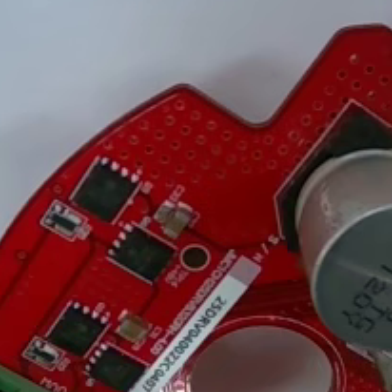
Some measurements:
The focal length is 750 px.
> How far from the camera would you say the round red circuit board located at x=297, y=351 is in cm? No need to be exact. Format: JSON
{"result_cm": 11}
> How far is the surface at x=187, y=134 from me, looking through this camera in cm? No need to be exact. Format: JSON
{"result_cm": 9}
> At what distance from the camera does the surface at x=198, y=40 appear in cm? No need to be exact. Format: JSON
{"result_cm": 10}
